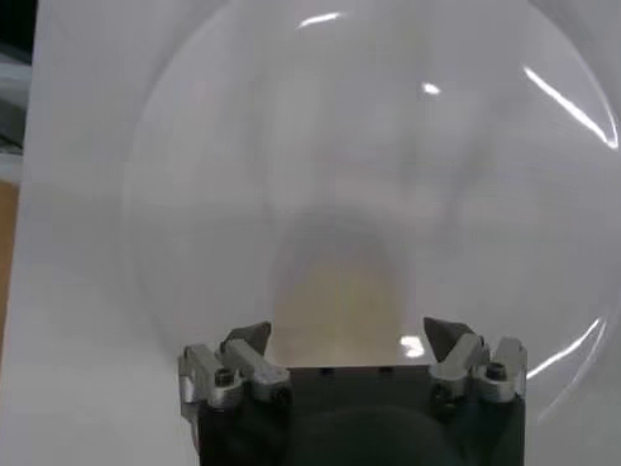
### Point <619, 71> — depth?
Roughly 276 millimetres.

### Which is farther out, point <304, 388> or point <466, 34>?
Point <466, 34> is the more distant one.

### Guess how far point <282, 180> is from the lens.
Close to 278 millimetres.

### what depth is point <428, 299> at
The depth is 270 millimetres.

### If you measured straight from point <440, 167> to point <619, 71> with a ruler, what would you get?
~146 millimetres

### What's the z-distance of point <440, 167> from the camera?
Its depth is about 274 millimetres.

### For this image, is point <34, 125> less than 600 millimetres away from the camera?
yep

